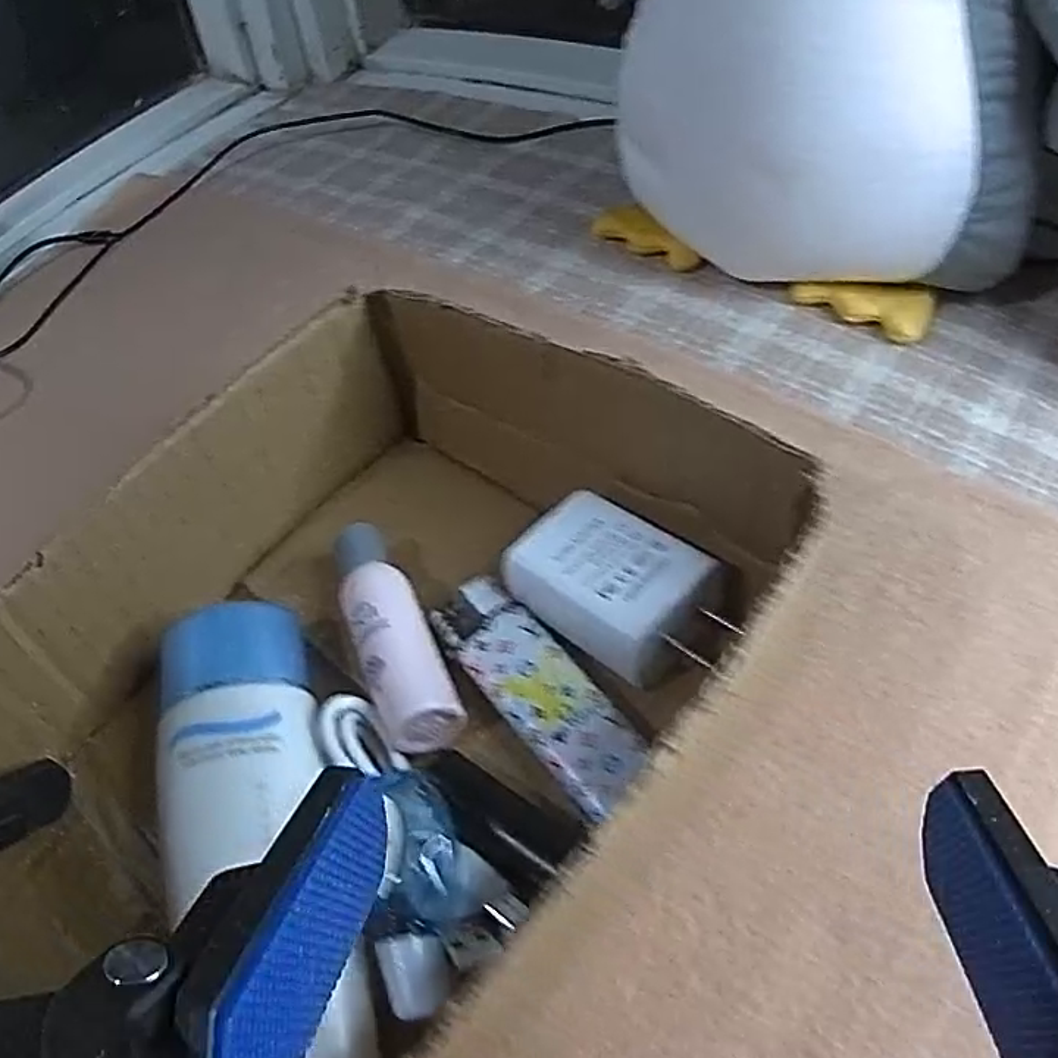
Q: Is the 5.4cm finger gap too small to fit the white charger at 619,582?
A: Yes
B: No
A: B: No
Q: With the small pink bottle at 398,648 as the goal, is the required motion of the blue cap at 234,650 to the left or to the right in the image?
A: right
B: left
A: A: right
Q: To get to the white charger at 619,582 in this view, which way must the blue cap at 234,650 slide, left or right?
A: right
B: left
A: A: right
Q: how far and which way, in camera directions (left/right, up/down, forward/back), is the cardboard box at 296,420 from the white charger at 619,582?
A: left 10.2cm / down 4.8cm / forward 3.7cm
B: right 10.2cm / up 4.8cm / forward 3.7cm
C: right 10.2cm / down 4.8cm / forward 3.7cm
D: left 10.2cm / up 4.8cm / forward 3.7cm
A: D: left 10.2cm / up 4.8cm / forward 3.7cm
